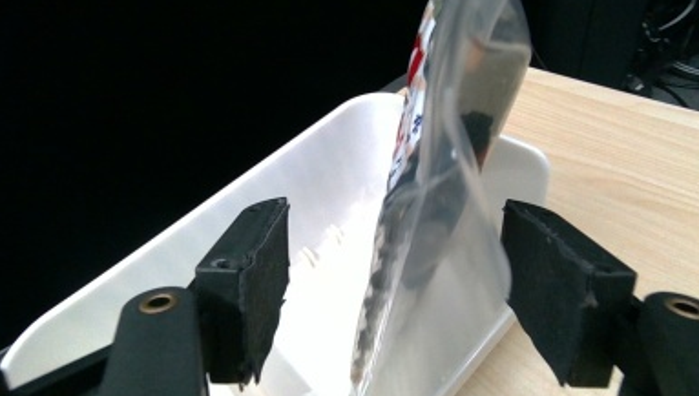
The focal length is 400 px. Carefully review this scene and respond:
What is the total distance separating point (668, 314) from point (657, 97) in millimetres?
1553

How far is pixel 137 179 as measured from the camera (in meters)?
0.790

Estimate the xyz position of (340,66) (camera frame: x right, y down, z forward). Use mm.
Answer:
(-22, -327, 986)

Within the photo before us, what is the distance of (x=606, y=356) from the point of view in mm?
70

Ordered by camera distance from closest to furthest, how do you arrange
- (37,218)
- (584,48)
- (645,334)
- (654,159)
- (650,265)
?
(645,334) < (650,265) < (654,159) < (37,218) < (584,48)

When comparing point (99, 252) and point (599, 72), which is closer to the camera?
point (99, 252)

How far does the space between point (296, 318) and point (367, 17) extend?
88.9cm

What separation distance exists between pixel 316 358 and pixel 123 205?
71.0 centimetres

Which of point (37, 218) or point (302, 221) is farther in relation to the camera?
point (37, 218)

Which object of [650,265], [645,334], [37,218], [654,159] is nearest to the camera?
[645,334]

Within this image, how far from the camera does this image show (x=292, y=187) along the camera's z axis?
252mm

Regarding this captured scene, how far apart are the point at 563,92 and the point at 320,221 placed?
0.251 meters

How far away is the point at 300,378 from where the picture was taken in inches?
9.13

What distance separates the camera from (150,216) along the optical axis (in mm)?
839

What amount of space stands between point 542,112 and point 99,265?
85.9cm

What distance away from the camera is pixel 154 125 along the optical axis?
76.6 centimetres

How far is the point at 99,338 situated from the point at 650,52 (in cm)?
151.8

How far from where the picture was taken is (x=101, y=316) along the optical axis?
201 millimetres

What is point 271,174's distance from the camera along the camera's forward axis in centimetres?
23.7

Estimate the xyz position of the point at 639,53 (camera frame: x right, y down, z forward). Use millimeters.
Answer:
(869, -432, 1164)

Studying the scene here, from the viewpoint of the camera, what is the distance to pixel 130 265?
0.201 meters

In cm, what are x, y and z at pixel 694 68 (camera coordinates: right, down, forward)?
(114.4, -43.0, 128.8)

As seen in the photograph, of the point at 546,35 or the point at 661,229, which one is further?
the point at 546,35
